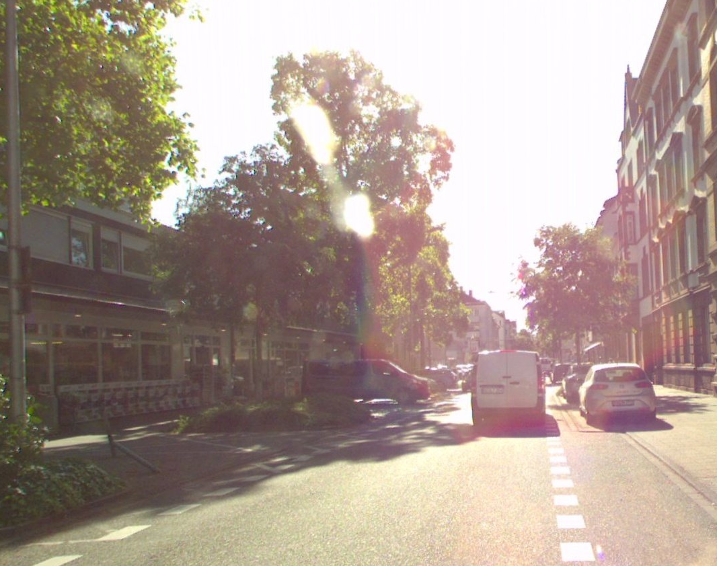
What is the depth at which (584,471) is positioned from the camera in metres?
8.30

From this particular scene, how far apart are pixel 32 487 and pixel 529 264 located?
85.4 ft

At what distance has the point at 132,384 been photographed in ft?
84.8

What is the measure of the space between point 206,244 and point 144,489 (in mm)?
10101

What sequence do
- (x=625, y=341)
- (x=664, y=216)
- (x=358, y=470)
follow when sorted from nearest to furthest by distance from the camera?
(x=358, y=470) < (x=664, y=216) < (x=625, y=341)

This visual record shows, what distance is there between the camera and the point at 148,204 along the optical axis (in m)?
12.7

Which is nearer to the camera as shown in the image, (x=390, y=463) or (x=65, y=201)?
(x=390, y=463)

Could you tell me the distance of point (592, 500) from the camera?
644cm

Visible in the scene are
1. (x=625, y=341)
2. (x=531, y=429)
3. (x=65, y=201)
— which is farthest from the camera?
(x=625, y=341)

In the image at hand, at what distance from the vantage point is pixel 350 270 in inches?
1176

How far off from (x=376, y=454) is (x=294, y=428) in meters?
6.71

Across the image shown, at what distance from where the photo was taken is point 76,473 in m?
8.87

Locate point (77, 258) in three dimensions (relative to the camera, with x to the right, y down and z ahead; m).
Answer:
(-8.79, -0.64, 25.28)

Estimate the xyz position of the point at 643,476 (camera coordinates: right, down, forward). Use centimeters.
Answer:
(360, 243, 757)

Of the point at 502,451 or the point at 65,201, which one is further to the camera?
the point at 65,201

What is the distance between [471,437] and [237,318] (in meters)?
9.93

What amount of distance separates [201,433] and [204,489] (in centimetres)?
893

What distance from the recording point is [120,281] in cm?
2639

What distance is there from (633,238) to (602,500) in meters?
36.2

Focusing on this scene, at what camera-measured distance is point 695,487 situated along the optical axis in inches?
264

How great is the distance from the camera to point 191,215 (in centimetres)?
1907

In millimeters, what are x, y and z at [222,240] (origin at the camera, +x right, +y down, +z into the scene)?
(-3237, -1030, 18926)
